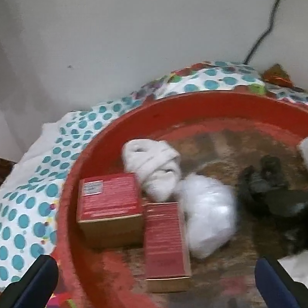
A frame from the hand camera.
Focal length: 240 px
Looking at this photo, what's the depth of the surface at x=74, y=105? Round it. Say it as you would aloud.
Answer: Sixty-nine centimetres.
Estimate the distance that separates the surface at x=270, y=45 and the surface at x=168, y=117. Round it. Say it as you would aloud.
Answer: Twenty-eight centimetres.
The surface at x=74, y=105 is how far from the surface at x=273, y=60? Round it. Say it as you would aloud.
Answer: Fifty-five centimetres.
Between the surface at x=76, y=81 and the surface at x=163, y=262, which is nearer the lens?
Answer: The surface at x=163, y=262.
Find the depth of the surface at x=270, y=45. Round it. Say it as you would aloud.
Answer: Thirty-eight centimetres.
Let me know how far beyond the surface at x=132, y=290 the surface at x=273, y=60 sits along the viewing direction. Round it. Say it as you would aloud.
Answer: Twenty-five centimetres.
